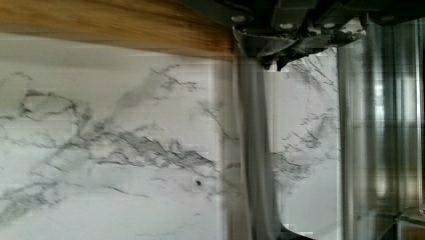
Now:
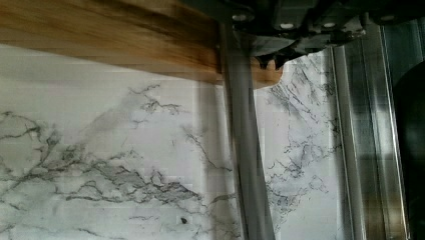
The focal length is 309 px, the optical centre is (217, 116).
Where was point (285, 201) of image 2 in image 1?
[298, 169]
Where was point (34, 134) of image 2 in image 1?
[71, 111]
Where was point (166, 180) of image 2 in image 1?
[183, 149]
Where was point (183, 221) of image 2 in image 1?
[198, 183]
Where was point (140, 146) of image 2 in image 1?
[161, 120]
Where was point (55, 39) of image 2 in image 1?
[84, 33]
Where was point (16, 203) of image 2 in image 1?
[59, 166]
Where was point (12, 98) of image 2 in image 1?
[52, 81]
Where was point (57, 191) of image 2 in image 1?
[91, 157]
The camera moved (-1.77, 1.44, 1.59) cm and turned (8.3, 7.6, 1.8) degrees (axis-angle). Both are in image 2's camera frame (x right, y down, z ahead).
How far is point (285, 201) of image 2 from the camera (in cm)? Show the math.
In image 1: (298, 169)
Lens distortion: small
With the camera's turn undone = (298, 169) rotated by (-8.3, -7.6, -1.8) degrees = (260, 213)
Disparity in x = 260 - 285 = -25 px
Pixels from centre = 260 - 217 = 43 px
Depth = (focal length * move right - pixels from centre * move ahead) / disparity = (309 * (-1.77) - 43 * 1.59) / (-25) = (-546.93 - 68.37) / (-25) = -615.3 / (-25) = 24.6 cm
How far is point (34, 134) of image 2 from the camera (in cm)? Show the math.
In image 1: (71, 111)
Lens distortion: small
With the camera's turn undone = (71, 111) rotated by (-8.3, -7.6, -1.8) degrees = (16, 163)
Disparity in y = 163 - 134 = 29 px
Pixels from centre = 163 - 116 = 47 px
Depth = (focal length * move down - pixels from centre * move ahead) / disparity = (309 * 1.44 - 47 * 1.59) / 29 = (444.96 - 74.73) / 29 = 370.23 / 29 = 12.8 cm
